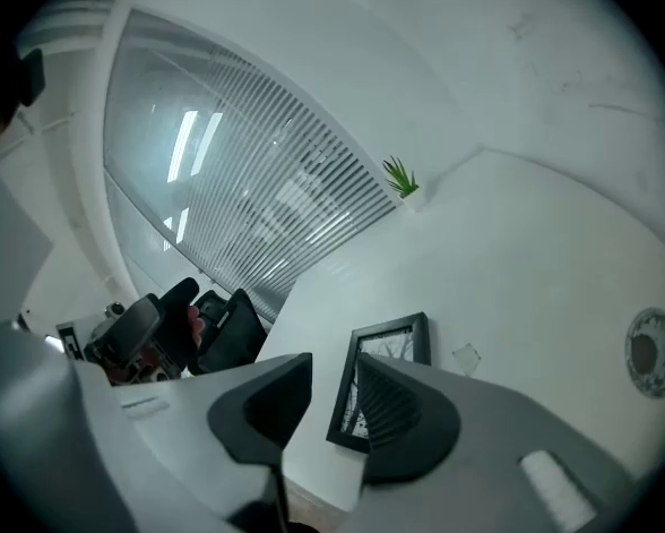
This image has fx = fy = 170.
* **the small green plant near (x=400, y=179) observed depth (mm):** 383
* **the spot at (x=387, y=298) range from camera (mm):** 282
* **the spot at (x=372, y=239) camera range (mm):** 496
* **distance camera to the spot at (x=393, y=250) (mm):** 373
